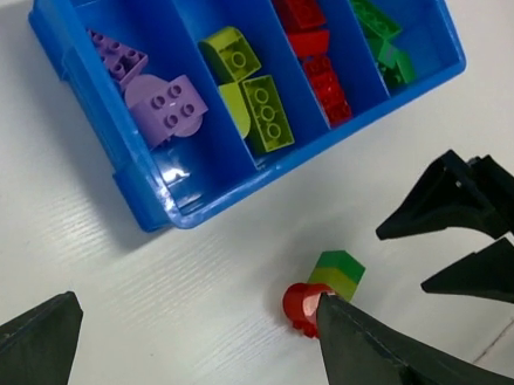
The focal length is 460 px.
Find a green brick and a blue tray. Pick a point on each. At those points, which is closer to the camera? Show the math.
Green brick: at (230, 55), depth ~ 39.9 cm
Blue tray: at (159, 11), depth ~ 34.5 cm
Depths: 34.5 < 39.9
Closer to the camera: blue tray
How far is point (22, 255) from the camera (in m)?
0.333
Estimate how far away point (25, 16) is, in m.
0.344
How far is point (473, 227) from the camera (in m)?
0.300
